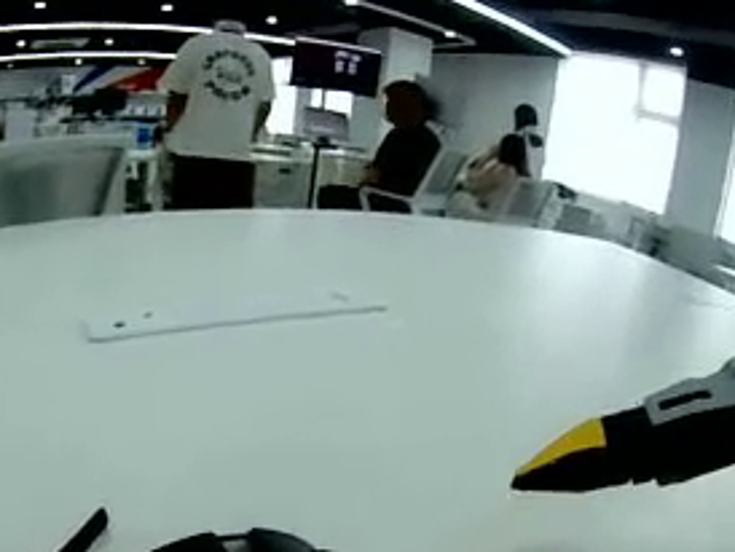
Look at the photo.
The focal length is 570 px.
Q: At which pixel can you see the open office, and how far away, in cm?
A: x=218, y=113, 284 cm
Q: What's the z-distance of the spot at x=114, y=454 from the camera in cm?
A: 27 cm
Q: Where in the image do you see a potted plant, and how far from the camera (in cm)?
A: not in this picture
